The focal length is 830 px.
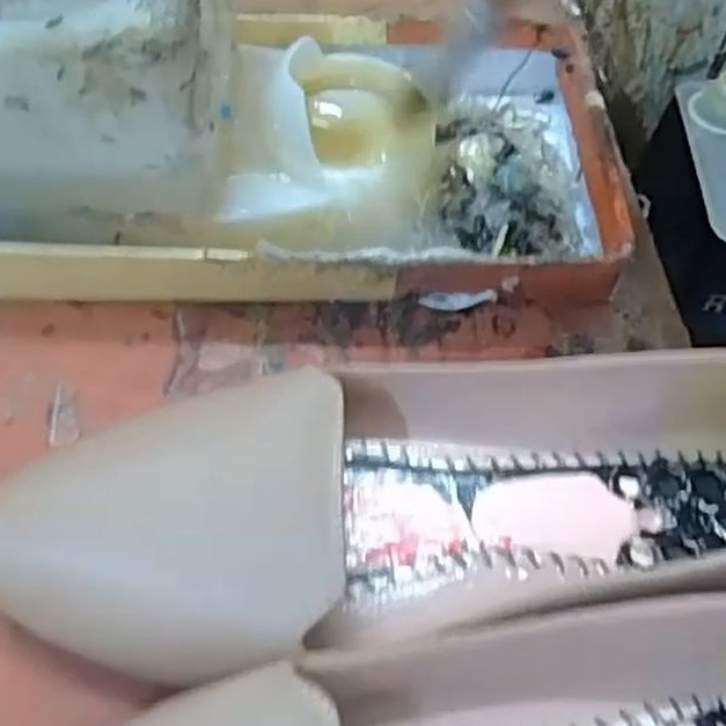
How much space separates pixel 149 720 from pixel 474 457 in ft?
0.419

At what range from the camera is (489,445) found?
0.963 feet

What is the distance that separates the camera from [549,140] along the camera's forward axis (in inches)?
14.67

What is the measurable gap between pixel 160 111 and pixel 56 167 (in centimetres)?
4.8

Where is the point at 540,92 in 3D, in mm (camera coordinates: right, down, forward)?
(85, -131, 385)

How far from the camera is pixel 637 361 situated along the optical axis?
260 millimetres

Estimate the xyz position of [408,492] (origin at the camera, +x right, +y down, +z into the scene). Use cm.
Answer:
(1.5, 4.1, 28.7)

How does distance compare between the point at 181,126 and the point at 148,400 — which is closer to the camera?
the point at 181,126

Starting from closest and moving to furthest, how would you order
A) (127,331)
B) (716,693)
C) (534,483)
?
(716,693) < (534,483) < (127,331)

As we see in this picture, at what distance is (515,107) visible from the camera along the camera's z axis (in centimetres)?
37.8

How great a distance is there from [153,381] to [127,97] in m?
0.111

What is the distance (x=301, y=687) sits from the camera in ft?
0.729

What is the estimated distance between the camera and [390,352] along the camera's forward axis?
32.0 cm

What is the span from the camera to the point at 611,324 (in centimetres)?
33.0

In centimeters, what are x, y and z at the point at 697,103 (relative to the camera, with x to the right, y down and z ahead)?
(37.3, -29.1, 89.8)

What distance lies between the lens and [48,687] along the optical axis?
26.0cm

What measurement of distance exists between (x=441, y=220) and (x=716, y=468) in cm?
13.7

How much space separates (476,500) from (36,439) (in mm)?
155

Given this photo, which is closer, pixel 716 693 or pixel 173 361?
pixel 716 693

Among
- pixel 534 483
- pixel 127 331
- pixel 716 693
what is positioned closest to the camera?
pixel 716 693

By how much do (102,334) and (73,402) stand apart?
2.9 cm

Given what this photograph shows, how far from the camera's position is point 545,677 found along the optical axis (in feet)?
0.839

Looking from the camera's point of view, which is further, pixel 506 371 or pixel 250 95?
pixel 250 95
